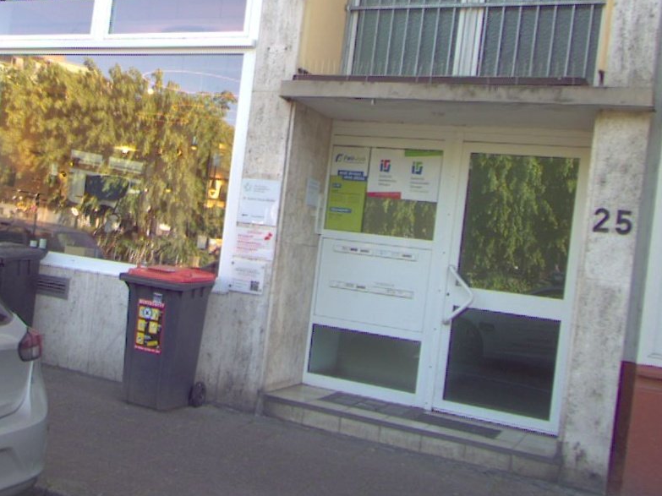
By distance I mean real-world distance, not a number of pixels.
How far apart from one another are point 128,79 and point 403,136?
7.81m

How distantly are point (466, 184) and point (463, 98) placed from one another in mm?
1200

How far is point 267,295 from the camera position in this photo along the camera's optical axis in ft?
21.9

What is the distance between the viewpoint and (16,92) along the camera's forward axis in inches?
533

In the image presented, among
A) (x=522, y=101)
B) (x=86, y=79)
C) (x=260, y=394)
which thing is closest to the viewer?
(x=522, y=101)

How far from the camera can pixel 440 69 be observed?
719 cm

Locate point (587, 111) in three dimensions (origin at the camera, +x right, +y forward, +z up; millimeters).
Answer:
(1679, 6084, 886)

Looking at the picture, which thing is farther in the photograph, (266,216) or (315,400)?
(315,400)

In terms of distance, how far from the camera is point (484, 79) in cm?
698

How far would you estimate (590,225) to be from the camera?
6.77m

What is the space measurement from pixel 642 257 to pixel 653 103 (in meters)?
0.97

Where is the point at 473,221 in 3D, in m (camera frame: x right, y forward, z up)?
(1.11, 7.09, 0.20)

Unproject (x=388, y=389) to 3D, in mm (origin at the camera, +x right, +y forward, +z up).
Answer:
(507, 8171, -1294)

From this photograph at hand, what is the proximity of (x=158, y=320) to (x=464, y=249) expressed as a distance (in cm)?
255

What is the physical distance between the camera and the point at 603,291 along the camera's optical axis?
19.5ft

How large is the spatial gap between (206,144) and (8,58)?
543 cm

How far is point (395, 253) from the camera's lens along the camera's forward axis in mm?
7269

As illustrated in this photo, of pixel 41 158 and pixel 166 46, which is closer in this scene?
pixel 166 46

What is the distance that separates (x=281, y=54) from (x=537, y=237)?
2.41 m

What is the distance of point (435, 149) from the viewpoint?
7.21 meters

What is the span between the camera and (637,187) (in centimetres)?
587

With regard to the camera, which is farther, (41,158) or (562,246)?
(41,158)

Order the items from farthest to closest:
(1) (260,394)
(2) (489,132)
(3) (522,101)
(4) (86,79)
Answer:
(4) (86,79) → (2) (489,132) → (1) (260,394) → (3) (522,101)
